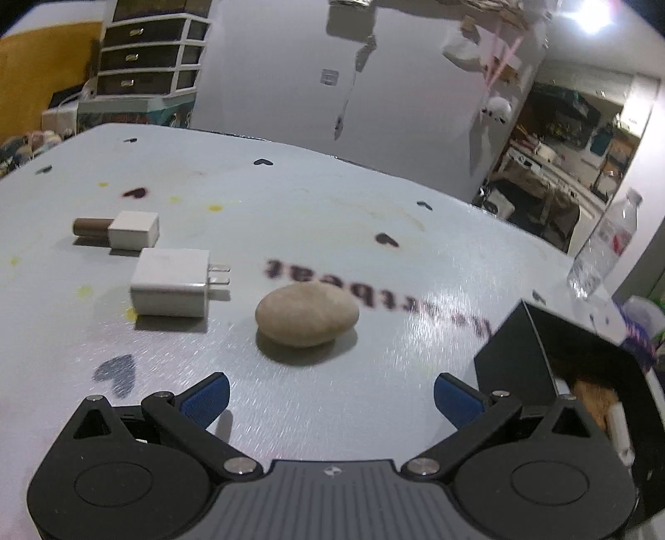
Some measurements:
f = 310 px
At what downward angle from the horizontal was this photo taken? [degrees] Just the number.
36

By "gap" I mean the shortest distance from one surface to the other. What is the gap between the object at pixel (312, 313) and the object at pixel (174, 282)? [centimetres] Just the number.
2

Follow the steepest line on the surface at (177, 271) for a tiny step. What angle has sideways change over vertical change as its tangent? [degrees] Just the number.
90

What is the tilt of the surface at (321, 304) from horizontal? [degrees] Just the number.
12

